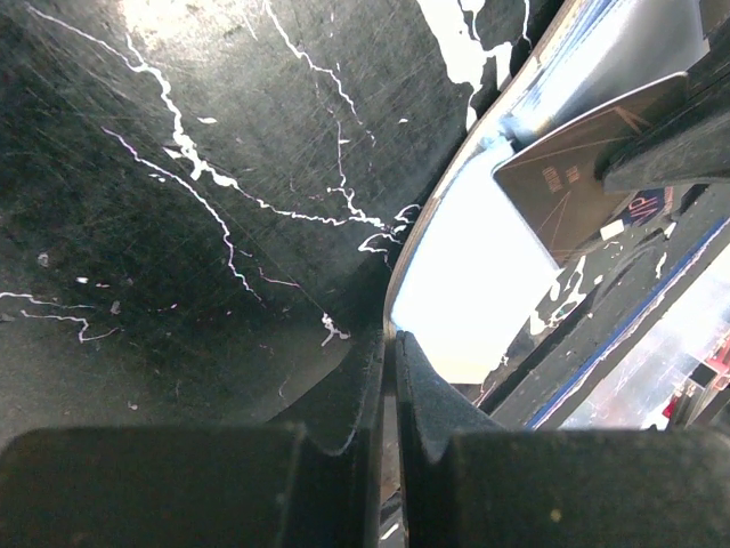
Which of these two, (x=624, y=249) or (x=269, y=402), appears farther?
(x=624, y=249)

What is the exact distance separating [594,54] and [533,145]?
1.15 inches

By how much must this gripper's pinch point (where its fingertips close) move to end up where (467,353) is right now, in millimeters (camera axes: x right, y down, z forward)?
(33, 12, 41)

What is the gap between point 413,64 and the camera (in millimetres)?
110

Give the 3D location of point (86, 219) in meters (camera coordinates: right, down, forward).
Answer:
(-0.048, -0.009, 0.088)

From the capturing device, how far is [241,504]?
0.102 feet

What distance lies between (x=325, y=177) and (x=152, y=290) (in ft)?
0.144

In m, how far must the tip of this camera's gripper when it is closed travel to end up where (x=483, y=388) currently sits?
0.109

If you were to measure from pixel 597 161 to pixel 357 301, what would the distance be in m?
0.085

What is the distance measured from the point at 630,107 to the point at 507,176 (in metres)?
0.038

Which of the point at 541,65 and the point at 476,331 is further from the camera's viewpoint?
the point at 476,331

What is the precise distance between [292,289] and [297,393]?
0.041 m

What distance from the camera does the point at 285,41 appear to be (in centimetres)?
9.1

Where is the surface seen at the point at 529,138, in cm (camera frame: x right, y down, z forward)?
(4.7, -3.9, 13.9)

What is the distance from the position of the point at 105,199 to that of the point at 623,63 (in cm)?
13.8

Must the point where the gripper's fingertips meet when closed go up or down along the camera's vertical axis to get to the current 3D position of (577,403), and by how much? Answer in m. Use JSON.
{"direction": "down", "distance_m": 0.080}

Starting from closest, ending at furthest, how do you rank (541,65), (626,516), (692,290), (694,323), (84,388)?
(626,516)
(84,388)
(541,65)
(692,290)
(694,323)

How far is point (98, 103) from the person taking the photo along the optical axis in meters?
0.080

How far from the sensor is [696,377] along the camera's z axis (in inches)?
27.14

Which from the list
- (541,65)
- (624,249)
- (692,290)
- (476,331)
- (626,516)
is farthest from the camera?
(692,290)

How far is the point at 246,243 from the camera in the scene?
111 mm

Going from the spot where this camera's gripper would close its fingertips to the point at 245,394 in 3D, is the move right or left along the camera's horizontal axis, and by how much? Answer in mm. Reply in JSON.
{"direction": "left", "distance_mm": 40}

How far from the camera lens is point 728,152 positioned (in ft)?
0.436

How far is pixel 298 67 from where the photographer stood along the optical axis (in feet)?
0.312

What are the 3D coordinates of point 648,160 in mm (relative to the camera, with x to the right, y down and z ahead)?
(82, -33, 138)

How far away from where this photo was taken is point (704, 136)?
12.7cm

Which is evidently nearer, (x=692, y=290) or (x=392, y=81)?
(x=392, y=81)
